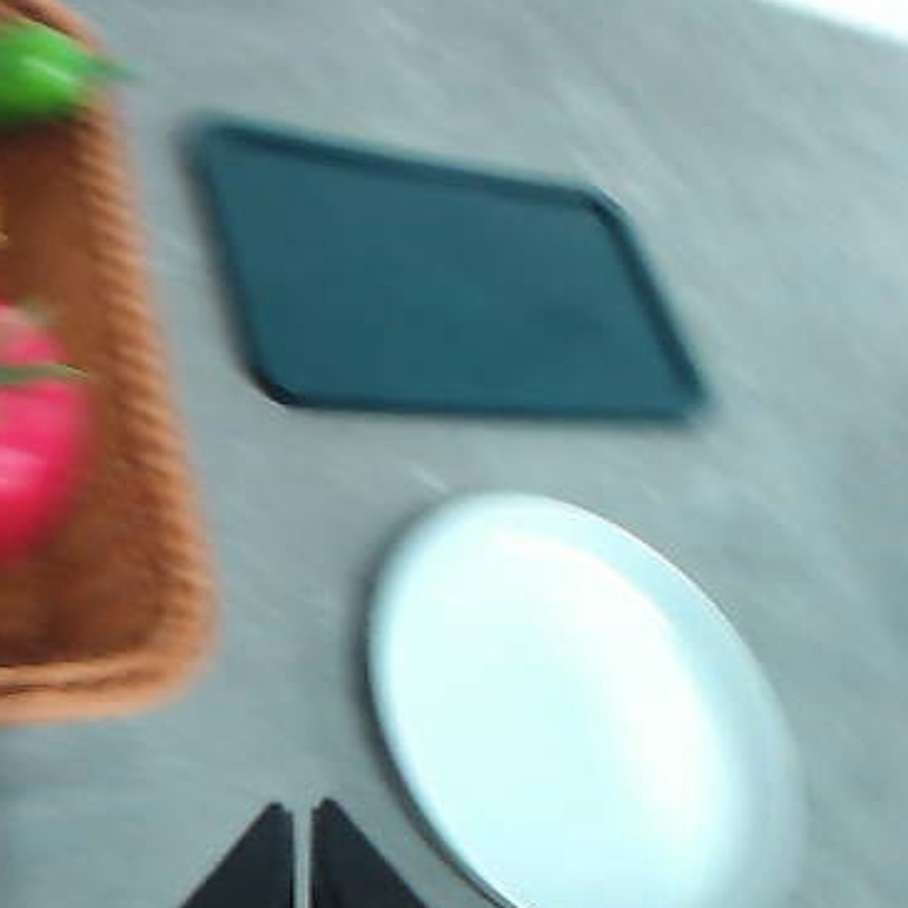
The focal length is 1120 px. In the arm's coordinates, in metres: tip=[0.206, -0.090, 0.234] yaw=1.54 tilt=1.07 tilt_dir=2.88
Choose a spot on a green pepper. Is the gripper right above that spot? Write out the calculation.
Green pepper: pixel (13, 73)
Going straight down, the gripper lands: below the image
Error right in the image: about -0.058 m
Error up in the image: about 0.317 m
Image right, in the arm's axes = (cos(yaw), sin(yaw)) = (cos(1.54), sin(1.54)) = (0.031, 1.000)
Image up, in the arm's axes = (-sin(yaw), cos(yaw)) = (-1.000, 0.031)
Move = error right * image right + error up * image up = -0.058 * (0.031, 1.000) + 0.317 * (-1.000, 0.031) = (-0.319, -0.048) m
Target = tip + move = (0.206, -0.090) + (-0.319, -0.048) = (-0.113, -0.138) m
Distance to move = sqrt((-0.319)^2 + (-0.048)^2) = 0.323 m
Lined up (within 0.02 m)? 0.323 >= 0.02, so no
